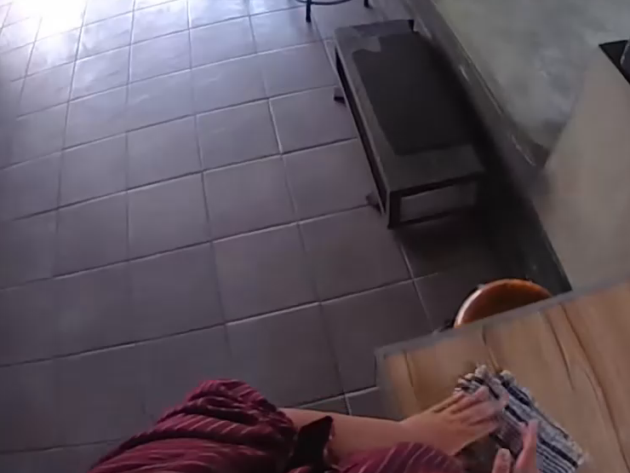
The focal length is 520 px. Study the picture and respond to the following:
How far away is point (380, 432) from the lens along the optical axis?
0.543 metres

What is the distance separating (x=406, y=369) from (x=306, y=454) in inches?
15.99

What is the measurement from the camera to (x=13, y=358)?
1521 mm

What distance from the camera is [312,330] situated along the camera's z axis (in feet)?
5.094

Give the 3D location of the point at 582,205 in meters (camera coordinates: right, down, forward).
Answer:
(0.647, -0.070, 1.151)

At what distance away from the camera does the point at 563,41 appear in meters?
1.639

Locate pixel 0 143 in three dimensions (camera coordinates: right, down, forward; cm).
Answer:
(-149.2, -41.1, 211.1)

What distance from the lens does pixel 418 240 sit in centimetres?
172.7

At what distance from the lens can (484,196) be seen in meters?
1.676

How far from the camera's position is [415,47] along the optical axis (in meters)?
1.862

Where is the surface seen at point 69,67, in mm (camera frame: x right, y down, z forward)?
(-1264, -832, 2346)

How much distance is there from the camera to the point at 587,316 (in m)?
0.717

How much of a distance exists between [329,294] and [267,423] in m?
1.249

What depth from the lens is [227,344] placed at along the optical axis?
1538mm
